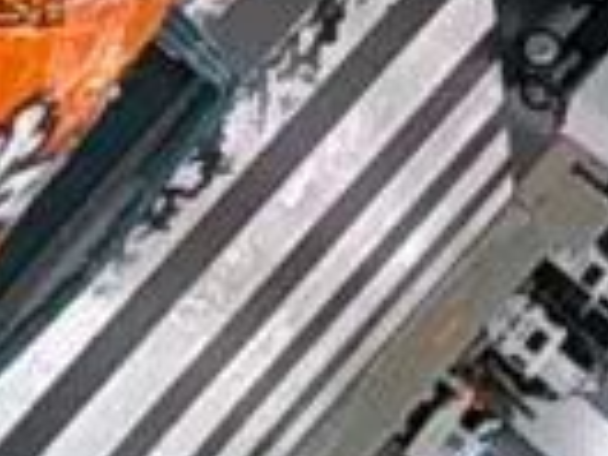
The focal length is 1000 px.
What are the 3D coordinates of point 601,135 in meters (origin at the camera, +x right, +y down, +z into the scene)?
(1.234, -0.390, 4.154)

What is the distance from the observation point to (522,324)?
28.747 feet

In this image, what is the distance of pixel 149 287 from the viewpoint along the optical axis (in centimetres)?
295.5

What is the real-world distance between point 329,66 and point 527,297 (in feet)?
20.884

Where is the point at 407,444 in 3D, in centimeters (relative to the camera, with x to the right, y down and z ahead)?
(86.9, 180.1, 871.0)

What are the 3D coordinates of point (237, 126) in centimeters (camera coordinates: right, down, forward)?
(-17.9, -27.5, 266.3)

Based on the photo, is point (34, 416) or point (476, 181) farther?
point (476, 181)

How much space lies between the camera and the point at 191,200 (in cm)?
276.4

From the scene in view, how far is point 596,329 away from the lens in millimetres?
9317

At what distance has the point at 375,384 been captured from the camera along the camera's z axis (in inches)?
270.42

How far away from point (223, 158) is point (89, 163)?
230.3 cm

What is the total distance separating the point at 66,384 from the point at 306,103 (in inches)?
42.65

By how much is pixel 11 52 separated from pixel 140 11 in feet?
0.180

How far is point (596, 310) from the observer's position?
30.755 ft

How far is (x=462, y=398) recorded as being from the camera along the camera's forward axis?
345.73 inches

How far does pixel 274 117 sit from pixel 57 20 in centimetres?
259.7

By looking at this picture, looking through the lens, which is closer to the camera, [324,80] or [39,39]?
[39,39]

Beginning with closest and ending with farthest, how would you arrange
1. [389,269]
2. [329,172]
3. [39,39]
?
[39,39] < [329,172] < [389,269]

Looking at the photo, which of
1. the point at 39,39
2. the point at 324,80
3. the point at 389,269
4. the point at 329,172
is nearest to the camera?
the point at 39,39

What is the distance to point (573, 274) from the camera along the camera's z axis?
8.792m

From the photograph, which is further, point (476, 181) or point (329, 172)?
point (476, 181)

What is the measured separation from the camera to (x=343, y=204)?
3813 mm

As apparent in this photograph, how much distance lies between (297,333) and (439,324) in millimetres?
2623
